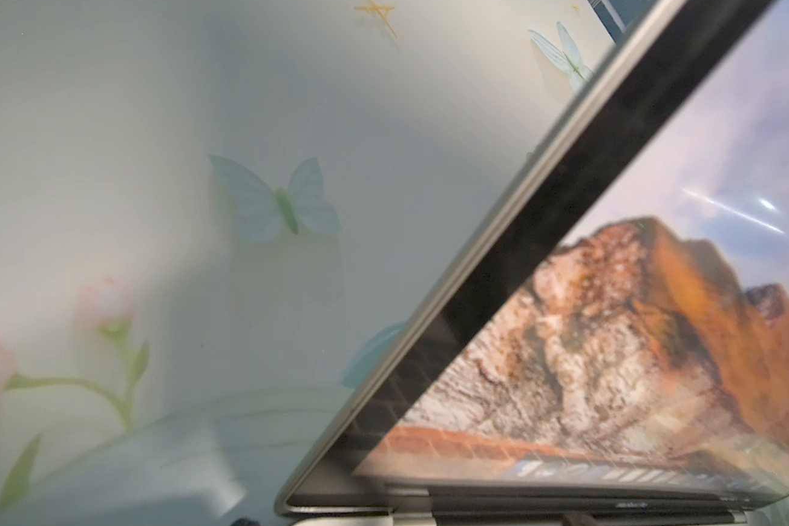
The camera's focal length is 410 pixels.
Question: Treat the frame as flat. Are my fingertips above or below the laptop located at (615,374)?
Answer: below

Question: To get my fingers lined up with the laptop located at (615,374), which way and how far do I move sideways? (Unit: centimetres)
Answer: right by 4.6 cm

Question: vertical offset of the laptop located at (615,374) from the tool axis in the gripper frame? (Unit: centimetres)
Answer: up by 3.1 cm

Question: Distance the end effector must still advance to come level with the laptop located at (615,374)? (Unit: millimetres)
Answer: 12 mm

